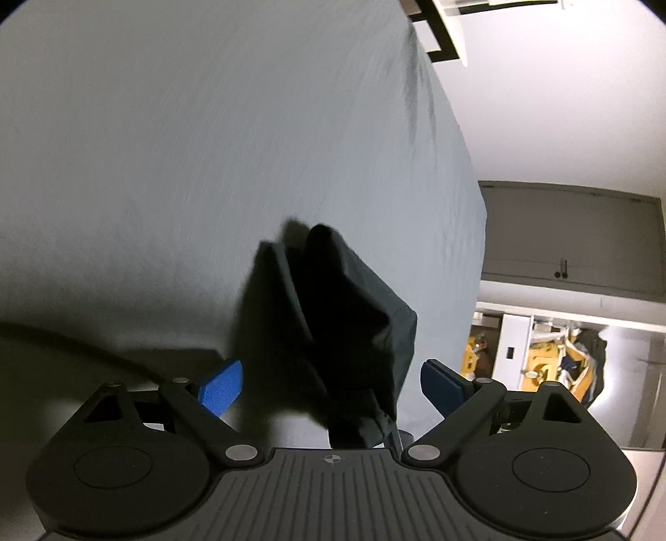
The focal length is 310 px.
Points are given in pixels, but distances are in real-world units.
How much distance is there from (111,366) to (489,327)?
2.940 meters

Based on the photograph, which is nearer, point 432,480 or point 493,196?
point 432,480

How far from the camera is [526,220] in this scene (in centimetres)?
248.1

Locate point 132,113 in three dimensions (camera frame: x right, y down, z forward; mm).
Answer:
(-71, -62, 80)

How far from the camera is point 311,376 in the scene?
0.159 meters

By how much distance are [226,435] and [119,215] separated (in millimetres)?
78

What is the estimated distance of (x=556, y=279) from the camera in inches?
91.86

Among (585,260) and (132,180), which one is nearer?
(132,180)

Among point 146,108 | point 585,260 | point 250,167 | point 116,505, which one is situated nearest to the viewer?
point 116,505

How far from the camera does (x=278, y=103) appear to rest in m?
0.141

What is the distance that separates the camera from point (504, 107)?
165.1cm

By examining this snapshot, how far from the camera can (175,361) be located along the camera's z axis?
0.374 feet

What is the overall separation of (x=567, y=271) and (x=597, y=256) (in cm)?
37.7

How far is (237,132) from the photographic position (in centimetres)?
12.4

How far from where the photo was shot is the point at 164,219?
4.03 inches

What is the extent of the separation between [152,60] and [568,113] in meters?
2.421

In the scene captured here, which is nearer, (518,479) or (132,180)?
(518,479)

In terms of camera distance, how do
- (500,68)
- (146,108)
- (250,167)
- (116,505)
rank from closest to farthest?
(116,505), (146,108), (250,167), (500,68)

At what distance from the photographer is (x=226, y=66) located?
0.109 metres

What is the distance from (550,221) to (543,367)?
1385 mm

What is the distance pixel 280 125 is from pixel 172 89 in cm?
6.6

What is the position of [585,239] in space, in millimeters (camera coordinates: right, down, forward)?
(2375, -473, 2182)

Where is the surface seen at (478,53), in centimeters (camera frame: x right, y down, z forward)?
(86.1, -138.8, 128.4)
